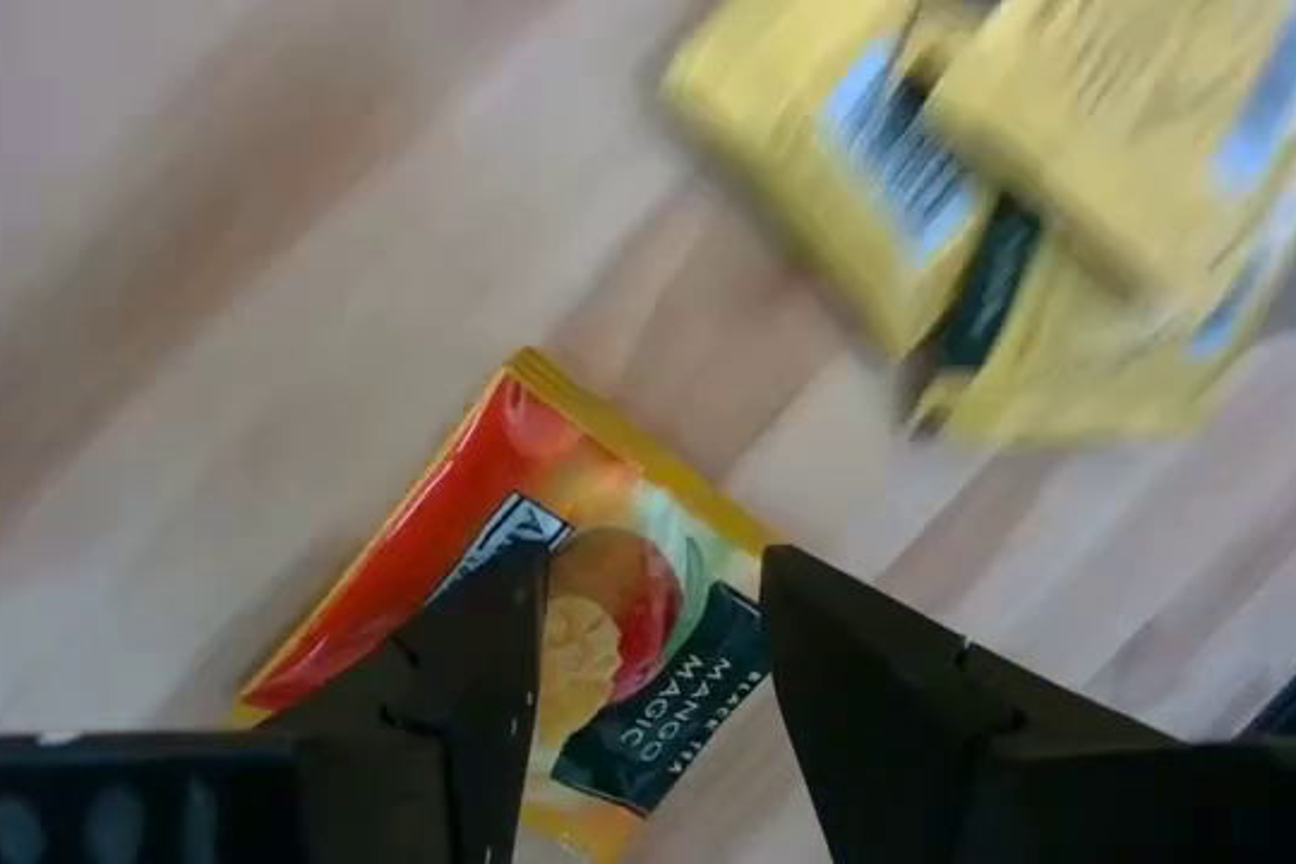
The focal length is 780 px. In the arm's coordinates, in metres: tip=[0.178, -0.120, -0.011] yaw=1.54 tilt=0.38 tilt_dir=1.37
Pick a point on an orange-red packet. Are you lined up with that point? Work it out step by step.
Orange-red packet: pixel (632, 606)
Where the gripper would land: (657, 574)
Offset right in the picture ≈ -0.007 m
Offset up in the picture ≈ 0.001 m
Picture right, in the arm's axes = (cos(yaw), sin(yaw)) = (cos(1.54), sin(1.54)) = (0.031, 1.000)
Picture up, in the arm's axes = (-sin(yaw), cos(yaw)) = (-1.000, 0.031)
Move = offset right × picture right + offset up × picture up = -0.007 × (0.031, 1.000) + 0.001 × (-1.000, 0.031) = (-0.001, -0.007) m
Target = tip + move = (0.178, -0.120) + (-0.001, -0.007) = (0.177, -0.127) m
Length of the move = √((-0.001)² + (-0.007)²) = 0.007 m
Lined up (within 0.02 m)? 0.007 < 0.02, so yes
